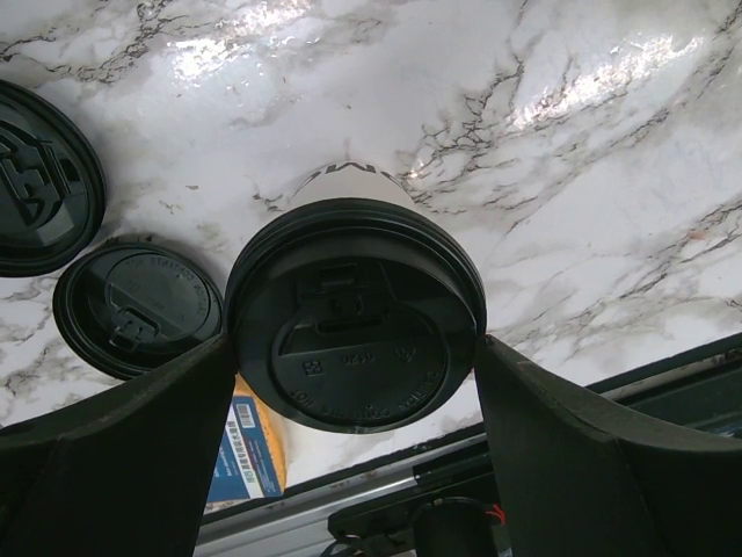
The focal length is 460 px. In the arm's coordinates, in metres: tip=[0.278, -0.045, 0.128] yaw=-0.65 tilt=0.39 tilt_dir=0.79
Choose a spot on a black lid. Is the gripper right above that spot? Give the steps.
Black lid: at (135, 304)
Going straight down, the gripper lands at: (354, 341)
Gap right in the image ≈ -0.129 m
Gap up in the image ≈ -0.048 m (as if seen from straight overhead; perspective puts the point's pixel above the landing spot)
Image right, in the arm's axes = (cos(yaw), sin(yaw)) = (cos(-0.65), sin(-0.65)) = (0.796, -0.605)
Image up, in the arm's axes = (-sin(yaw), cos(yaw)) = (0.605, 0.796)
Move = gap right · image right + gap up · image up = -0.129 · (0.796, -0.605) + (-0.048) · (0.605, 0.796) = (-0.132, 0.040) m
Target = tip + move = (0.278, -0.045) + (-0.132, 0.040) = (0.146, -0.005) m
Distance to move = √((-0.132)² + 0.040²) = 0.138 m
Lined up (within 0.02 m)? 0.138 ≥ 0.02, so no
